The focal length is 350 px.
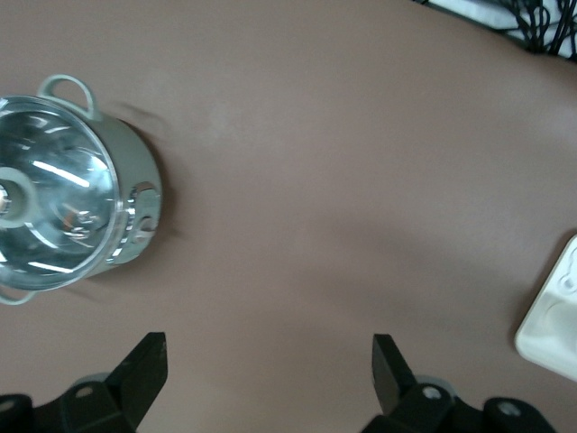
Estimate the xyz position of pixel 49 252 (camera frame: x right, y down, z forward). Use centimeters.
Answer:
(-34.4, 4.5, 49.1)

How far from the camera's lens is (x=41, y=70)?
1.780 ft

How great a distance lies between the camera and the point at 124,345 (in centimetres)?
59.0

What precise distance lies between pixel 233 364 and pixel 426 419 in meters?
0.54

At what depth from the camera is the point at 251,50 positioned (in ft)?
1.72

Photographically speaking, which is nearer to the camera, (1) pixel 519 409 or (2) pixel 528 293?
(1) pixel 519 409

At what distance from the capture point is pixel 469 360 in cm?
56.2

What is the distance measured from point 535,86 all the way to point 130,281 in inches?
27.43

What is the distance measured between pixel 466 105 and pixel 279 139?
0.931 feet

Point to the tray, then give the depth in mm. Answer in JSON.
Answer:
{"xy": [557, 323], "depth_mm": 536}

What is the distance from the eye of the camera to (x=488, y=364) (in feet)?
1.84

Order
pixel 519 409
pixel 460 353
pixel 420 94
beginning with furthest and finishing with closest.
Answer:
pixel 460 353 > pixel 420 94 > pixel 519 409

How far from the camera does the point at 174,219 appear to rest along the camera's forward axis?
56.0cm

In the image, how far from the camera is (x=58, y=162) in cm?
49.9

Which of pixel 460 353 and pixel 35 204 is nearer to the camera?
pixel 35 204

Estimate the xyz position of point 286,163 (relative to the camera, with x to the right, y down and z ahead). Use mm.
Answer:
(-8, -87, 541)

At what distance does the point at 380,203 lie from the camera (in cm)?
54.1

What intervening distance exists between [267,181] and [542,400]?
1.865 ft
